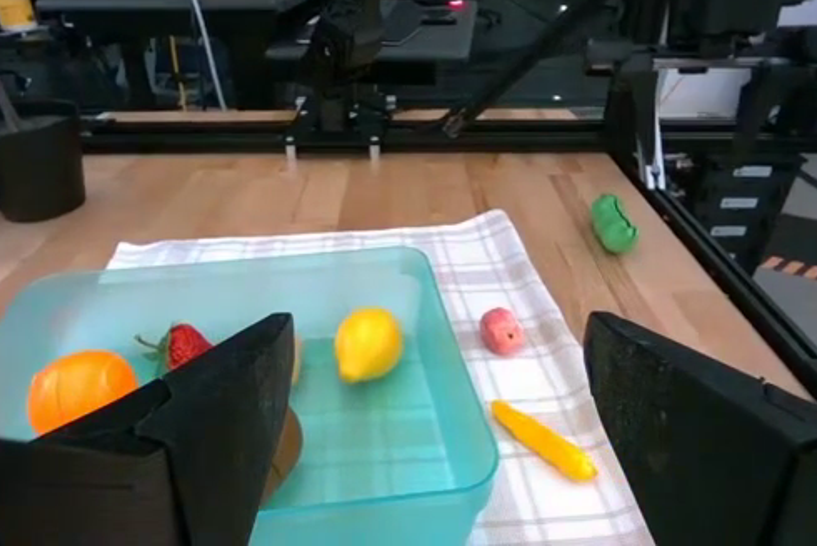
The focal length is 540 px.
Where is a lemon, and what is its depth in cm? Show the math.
Position in the image: (365, 346)
Endpoints: (369, 308), (369, 379)
Apparent size = 379 - 308 = 71 px
Physical size ≈ 4.5 cm
Depth = focal length * physical size / apparent size = 540 * 4.5 / 71 = 34.2 cm
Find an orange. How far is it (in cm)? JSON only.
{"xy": [80, 386], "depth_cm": 28.9}
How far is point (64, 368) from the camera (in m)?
0.29
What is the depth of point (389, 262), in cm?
36.8
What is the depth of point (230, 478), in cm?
8.6
